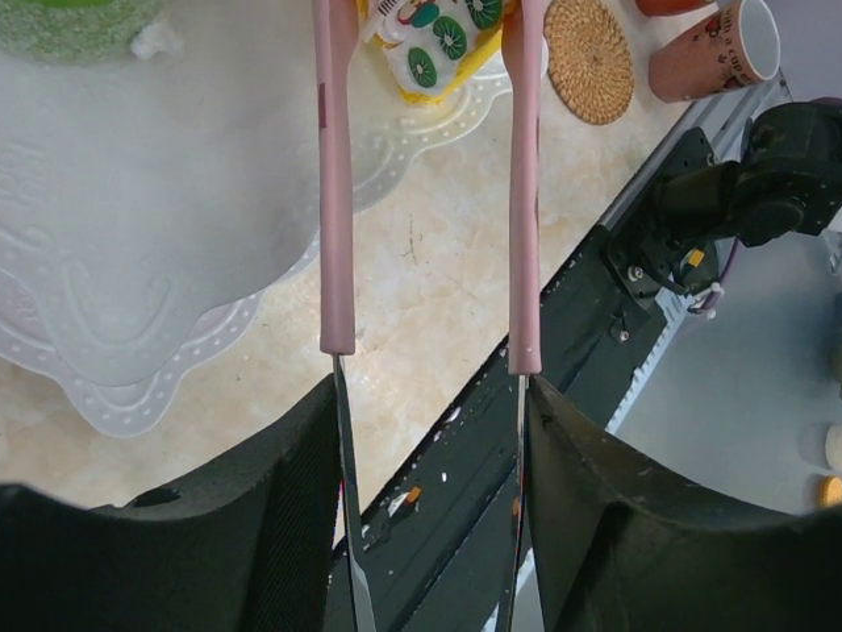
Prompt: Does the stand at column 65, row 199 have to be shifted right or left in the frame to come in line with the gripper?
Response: Right.

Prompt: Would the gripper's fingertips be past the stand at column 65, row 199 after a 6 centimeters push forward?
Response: Yes.

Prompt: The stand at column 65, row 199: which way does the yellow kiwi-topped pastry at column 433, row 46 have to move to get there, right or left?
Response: Left.

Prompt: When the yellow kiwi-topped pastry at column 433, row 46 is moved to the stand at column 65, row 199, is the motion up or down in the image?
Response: Down.

